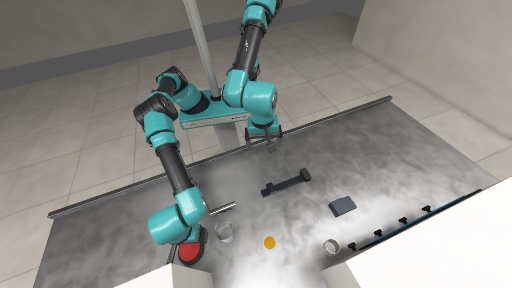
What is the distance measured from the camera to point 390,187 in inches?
28.56

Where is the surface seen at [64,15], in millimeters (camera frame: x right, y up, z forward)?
(-3551, 2383, 3405)

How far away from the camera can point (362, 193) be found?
0.719 meters

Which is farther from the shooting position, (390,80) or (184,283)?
(390,80)

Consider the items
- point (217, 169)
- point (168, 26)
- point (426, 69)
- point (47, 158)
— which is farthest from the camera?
point (168, 26)

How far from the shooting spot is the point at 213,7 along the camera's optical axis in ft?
13.562

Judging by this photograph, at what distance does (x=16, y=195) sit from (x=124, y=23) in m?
3.600

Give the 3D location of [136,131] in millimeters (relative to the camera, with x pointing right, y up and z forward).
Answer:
(-1471, 154, 2261)

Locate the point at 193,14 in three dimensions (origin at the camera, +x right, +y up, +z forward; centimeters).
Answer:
(-28.4, 58.8, 83.3)

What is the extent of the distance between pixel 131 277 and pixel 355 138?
3.417ft

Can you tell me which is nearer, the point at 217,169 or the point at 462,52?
the point at 217,169

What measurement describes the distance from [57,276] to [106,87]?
125.46 inches

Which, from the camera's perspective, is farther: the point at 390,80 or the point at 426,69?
the point at 390,80

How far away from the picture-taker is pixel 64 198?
1.760 m

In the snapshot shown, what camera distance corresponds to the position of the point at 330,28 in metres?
3.717

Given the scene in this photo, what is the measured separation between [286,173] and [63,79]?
440.7 centimetres

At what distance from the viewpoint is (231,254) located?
0.621m

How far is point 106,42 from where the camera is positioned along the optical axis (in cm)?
390.1

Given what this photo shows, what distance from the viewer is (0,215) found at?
5.570 ft

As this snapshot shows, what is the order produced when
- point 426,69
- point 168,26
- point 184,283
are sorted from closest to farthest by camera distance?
point 184,283, point 426,69, point 168,26

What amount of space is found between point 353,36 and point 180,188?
13.597ft

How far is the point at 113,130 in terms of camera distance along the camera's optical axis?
7.550ft

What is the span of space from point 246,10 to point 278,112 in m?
1.798
